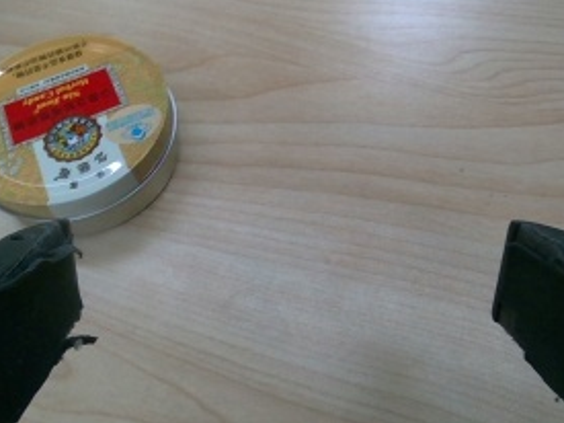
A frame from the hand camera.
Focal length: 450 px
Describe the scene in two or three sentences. A round, gold-coloured herbal candy tin lies at the upper left of a pale wood-grain surface, partly cut off by the edge of the photo. Two dark gripper fingers with rough, worn edges reach in from the left and right sides. The surface between them is empty.
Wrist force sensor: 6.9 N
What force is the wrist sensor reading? 6.9 N
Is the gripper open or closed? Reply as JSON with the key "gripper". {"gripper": "open"}
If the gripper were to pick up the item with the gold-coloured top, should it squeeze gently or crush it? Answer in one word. Gently
Checking: how far is the surface at [441, 267] from my camera right now? A rough figure will do. Tell me briefly. That's 14 centimeters.
